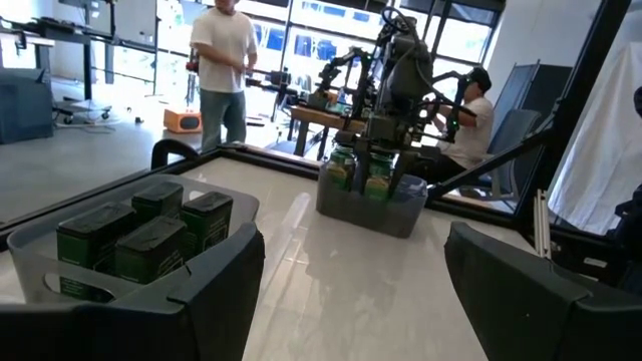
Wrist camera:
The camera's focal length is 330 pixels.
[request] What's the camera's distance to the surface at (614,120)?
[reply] Somewhere near 144 cm.
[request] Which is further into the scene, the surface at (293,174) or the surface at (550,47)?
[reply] The surface at (550,47) is the farther one.
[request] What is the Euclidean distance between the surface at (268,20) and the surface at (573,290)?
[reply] About 374 cm.
